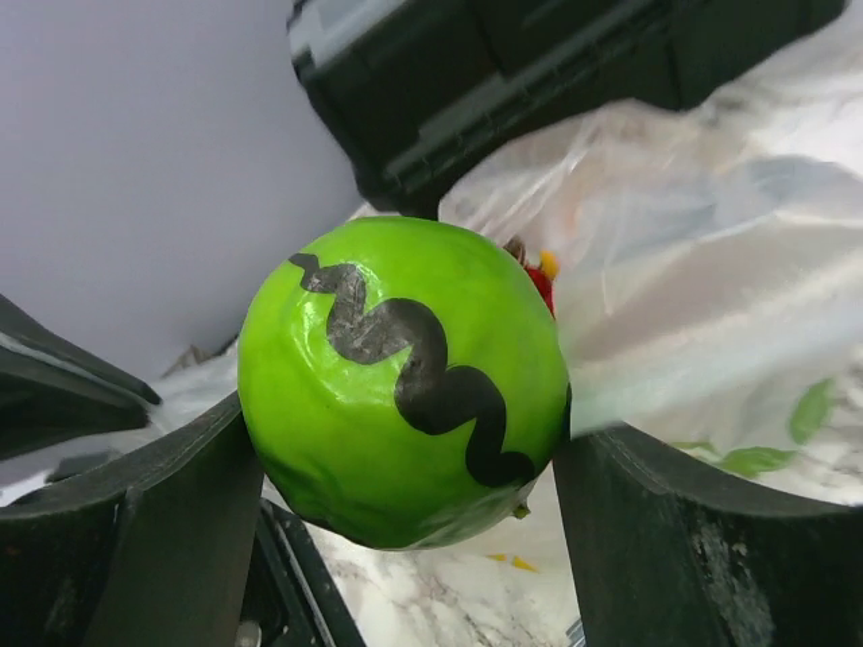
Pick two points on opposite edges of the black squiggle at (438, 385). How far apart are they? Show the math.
True span ≈ 6.8 cm
Opposite edges: (306, 253), (532, 479)
Span in the image = √((532 - 306)² + (479 - 253)²) = 320 px
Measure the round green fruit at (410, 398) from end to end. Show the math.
True span ≈ 7.5 cm
Opposite edges: (333, 232), (474, 534)
Span in the image = √((474 - 333)² + (534 - 232)²) = 333 px
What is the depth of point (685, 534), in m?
0.068
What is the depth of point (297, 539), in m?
0.420
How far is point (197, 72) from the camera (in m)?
0.524
